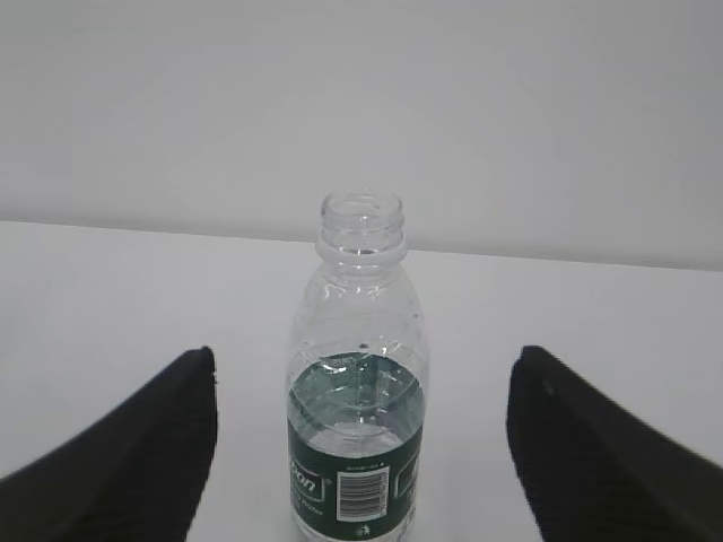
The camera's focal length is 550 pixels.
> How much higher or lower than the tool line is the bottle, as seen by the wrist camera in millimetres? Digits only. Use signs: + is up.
-55
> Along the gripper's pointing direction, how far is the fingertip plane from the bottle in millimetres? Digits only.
72
